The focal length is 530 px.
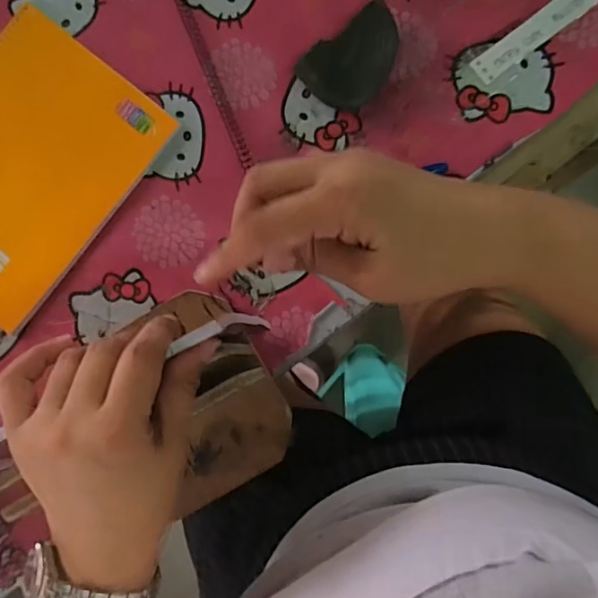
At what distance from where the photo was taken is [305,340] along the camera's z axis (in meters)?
0.464

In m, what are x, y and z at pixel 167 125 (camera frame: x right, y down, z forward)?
(-0.120, -0.157, 0.481)

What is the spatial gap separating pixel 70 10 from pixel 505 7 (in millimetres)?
392

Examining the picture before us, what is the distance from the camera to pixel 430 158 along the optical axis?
455 mm

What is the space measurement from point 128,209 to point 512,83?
351 millimetres

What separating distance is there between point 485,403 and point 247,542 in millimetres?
236

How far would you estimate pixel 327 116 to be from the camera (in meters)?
0.473

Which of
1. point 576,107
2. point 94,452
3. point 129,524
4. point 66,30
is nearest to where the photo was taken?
point 94,452

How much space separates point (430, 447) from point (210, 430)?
184mm

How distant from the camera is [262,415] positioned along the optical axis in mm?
451

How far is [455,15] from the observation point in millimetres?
466

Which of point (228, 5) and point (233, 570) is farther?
point (228, 5)

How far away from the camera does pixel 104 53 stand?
19.46 inches

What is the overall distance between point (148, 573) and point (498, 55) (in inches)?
18.42

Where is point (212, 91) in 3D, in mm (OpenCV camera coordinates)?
(-78, -187, 482)

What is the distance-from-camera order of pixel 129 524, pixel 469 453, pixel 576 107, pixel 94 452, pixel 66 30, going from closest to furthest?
pixel 94 452 < pixel 129 524 < pixel 469 453 < pixel 576 107 < pixel 66 30

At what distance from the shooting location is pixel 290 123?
0.476m

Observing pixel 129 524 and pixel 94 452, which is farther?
pixel 129 524

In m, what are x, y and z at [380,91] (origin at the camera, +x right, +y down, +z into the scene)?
(0.070, -0.179, 0.465)

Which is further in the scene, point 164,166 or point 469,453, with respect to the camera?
point 164,166

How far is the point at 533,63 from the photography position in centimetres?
45.9

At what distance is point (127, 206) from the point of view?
48.1cm
